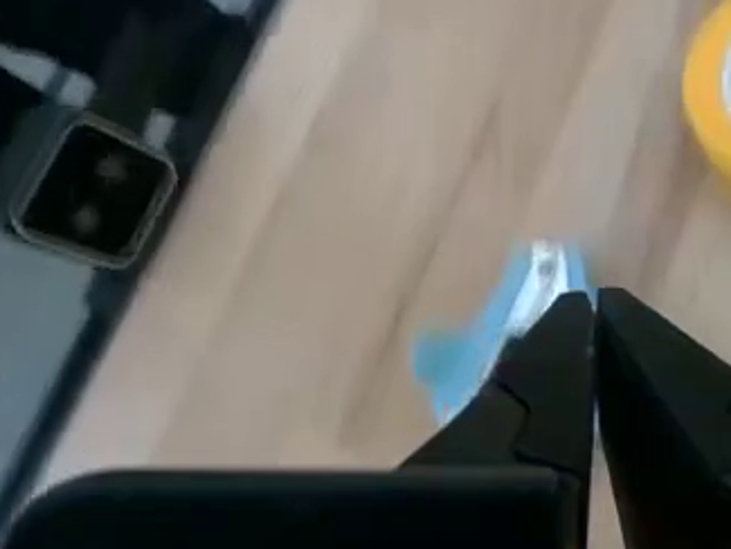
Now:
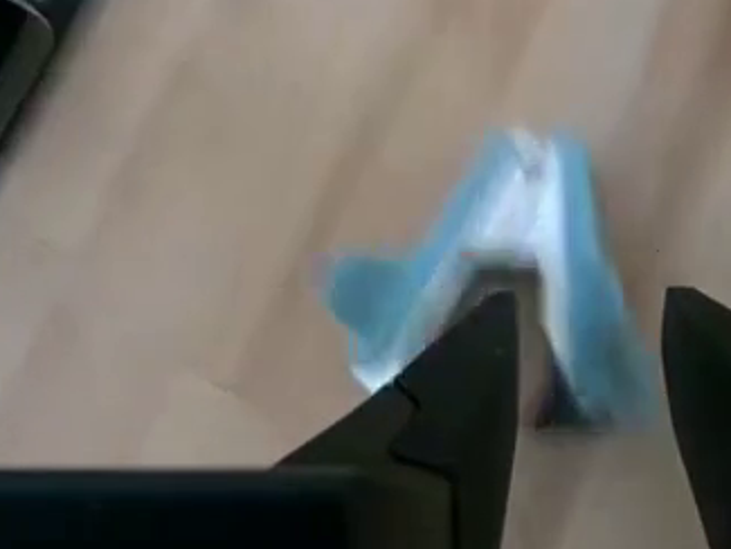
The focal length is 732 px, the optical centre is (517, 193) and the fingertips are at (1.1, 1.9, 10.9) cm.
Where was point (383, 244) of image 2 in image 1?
[446, 323]
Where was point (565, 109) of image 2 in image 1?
[568, 225]
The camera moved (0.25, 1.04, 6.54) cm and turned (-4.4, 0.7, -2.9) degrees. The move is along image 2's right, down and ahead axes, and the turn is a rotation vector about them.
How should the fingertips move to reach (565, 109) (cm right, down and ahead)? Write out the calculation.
Same point in image 1: (568, 225)
Lens distortion: small
Corrected for the turn = (568, 225) rotated by (4.4, -0.7, 2.9) degrees = (559, 171)
Disparity in y = 171 - 109 = 62 px
Pixels from centre = 171 - 193 = -22 px
Depth = (focal length * move down - pixels from centre * move ahead) / disparity = (732 * 1.04 - (-22) * 6.54) / 62 = (761.28 - (-143.88)) / 62 = 905.16 / 62 = 14.6 cm
Right of the camera = (x - centre x) * depth / focal length = (565 - 517) * 14.6 / 732 = 1.0 cm
Down from the camera = (y - centre y) * depth / focal length = (109 - 193) * 14.6 / 732 = -1.7 cm
From the fingertips = (right, down, depth) - fingertips = (1.0, -1.7, 14.6) - (1.1, 1.9, 10.9) = (-0.1, -3.6, 3.7) cm
Would closing now pinch that exact spot? no
